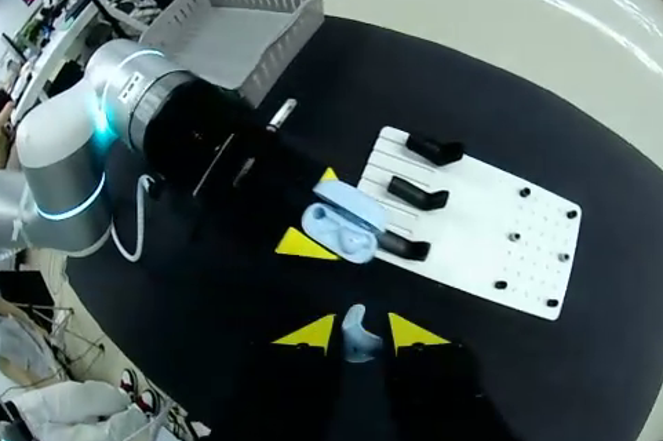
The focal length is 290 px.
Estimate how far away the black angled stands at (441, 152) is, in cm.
33.7
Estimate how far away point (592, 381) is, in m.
0.275
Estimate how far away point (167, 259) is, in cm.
33.1
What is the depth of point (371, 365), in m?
0.298
